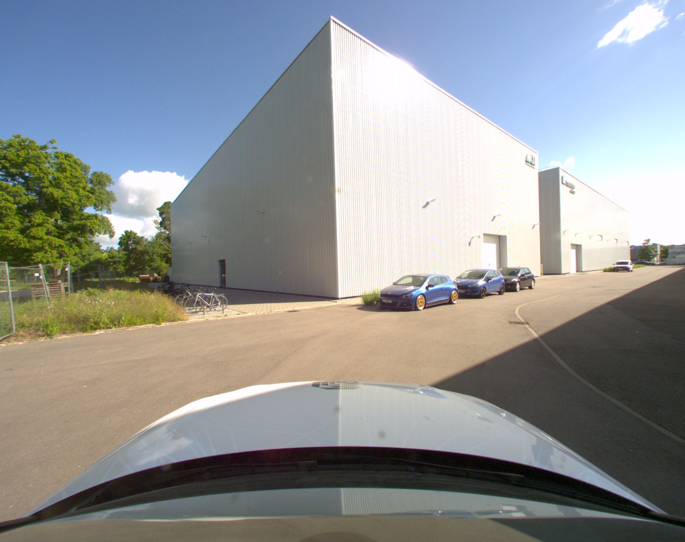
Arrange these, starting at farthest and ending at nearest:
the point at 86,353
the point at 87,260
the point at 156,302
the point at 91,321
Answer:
the point at 87,260 > the point at 156,302 > the point at 91,321 > the point at 86,353

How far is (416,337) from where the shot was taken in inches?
271

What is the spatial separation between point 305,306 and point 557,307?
32.6 feet

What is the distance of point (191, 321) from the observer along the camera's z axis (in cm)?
1005

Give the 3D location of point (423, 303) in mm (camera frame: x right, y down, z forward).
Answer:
(3118, 1227, 11345)

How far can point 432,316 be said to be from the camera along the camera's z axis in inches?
394

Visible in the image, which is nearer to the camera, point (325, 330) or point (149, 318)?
point (325, 330)

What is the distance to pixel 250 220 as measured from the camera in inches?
923

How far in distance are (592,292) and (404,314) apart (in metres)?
13.1

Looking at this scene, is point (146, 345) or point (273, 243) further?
point (273, 243)

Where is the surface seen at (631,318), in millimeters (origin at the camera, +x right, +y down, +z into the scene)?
(7642, 1250, 7950)

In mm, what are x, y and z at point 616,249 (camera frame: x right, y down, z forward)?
(58488, -4468, 64230)

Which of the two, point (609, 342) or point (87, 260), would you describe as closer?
point (609, 342)

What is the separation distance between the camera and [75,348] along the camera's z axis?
627cm

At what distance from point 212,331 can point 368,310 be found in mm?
5888

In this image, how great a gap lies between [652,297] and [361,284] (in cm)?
1234

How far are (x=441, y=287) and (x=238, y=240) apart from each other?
19.2 metres

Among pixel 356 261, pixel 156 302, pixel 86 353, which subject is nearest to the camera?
pixel 86 353

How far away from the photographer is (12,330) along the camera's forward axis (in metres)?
7.34

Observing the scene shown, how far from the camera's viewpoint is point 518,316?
9.84 m

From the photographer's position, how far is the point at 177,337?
7119 mm

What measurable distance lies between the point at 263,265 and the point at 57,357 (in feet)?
54.0

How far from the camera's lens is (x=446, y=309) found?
1150 cm
